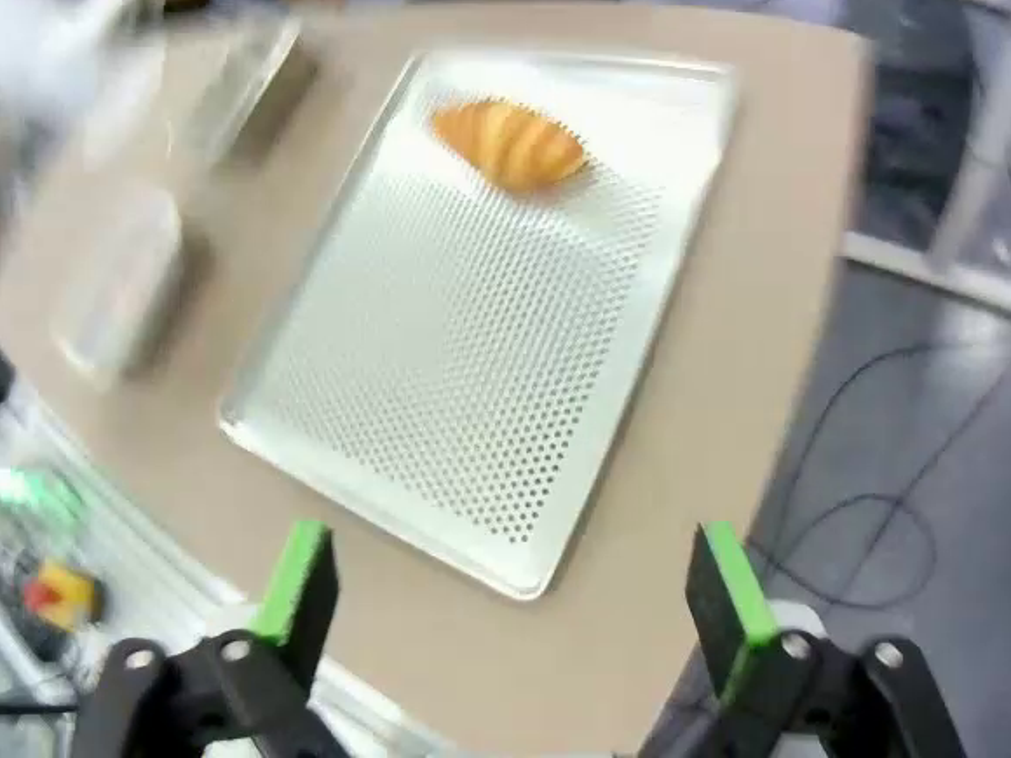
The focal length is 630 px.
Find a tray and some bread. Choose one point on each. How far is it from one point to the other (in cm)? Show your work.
Tray: at (480, 375), depth ≈ 43.5 cm
Bread: at (508, 142), depth ≈ 44.1 cm
Gap across the image ≈ 16.9 cm
Depth gap = 44.1 - 43.5 = 0.6 cm
Straight-line distance = √(gap across the image² + depth gap²) = √(16.9² + 0.6²) = 16.9 cm
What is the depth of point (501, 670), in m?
0.368
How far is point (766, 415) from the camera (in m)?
0.364
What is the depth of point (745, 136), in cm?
42.3
